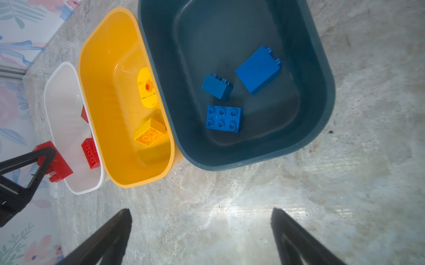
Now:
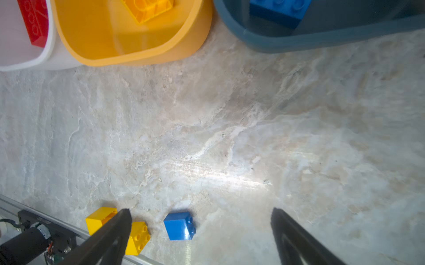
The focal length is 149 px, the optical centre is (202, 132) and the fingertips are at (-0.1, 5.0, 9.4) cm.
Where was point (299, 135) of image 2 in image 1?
[271, 199]
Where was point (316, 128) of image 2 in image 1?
[281, 192]
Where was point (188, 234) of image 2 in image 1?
out of view
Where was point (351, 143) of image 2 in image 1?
[311, 199]
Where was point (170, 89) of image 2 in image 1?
[176, 179]
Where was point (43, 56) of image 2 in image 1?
[99, 185]
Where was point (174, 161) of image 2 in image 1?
[191, 232]
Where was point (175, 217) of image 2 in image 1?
out of view
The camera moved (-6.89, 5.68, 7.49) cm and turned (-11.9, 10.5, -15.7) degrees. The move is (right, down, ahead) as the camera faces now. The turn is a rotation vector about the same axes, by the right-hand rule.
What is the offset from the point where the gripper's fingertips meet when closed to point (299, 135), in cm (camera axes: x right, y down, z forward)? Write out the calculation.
In image 1: (271, 199)
Lens distortion: small
With the camera's turn undone = (271, 199) rotated by (11.9, -10.5, 15.7) degrees = (223, 173)
Shift in x = 223 - 299 = -76 px
Pixels from centre = 223 - 202 = 21 px
Depth = (focal length × move right - pixels from centre × move ahead) / shift = (149 × (-6.89) - 21 × 7.49) / (-76) = (-1026.61 - 157.29) / (-76) = -1183.9 / (-76) = 15.6 cm
Right of the camera = (x - centre x) × depth / focal length = (299 - 202) × 15.6 / 149 = 10.2 cm
Down from the camera = (y - centre y) × depth / focal length = (135 - 132) × 15.6 / 149 = 0.3 cm
Offset = (right, down, depth) - fingertips = (10.2, 0.3, 15.6) - (-0.1, 5.0, 9.4) = (10.3, -4.7, 6.2) cm
Would the fingertips close on that exact spot? no
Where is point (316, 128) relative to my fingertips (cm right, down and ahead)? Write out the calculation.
In image 1: (281, 192)
Lens distortion: small
With the camera's turn undone = (281, 192) rotated by (11.9, -10.5, 15.7) degrees = (233, 169)
Shift in x = 233 - 316 = -83 px
Pixels from centre = 233 - 202 = 31 px
Depth = (focal length × move right - pixels from centre × move ahead) / shift = (149 × (-6.89) - 31 × 7.49) / (-83) = (-1026.61 - 232.19) / (-83) = -1258.8 / (-83) = 15.2 cm
Right of the camera ≈ 11.8 cm
Down from the camera ≈ -0.3 cm
Offset = (right, down, depth) - fingertips = (11.8, -0.3, 15.2) - (-0.1, 5.0, 9.4) = (11.9, -5.3, 5.8) cm
Would the fingertips close on that exact spot? no
